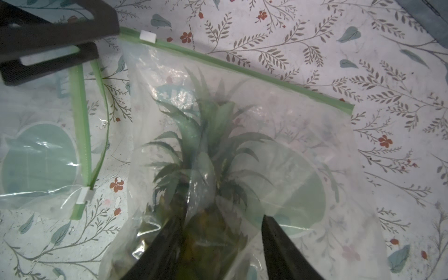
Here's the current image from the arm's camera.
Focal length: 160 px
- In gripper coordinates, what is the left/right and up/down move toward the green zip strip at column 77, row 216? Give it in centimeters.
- Shift 14.0 cm to the left and 4.3 cm down.
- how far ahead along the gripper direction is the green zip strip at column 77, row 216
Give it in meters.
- It's 0.039 m.
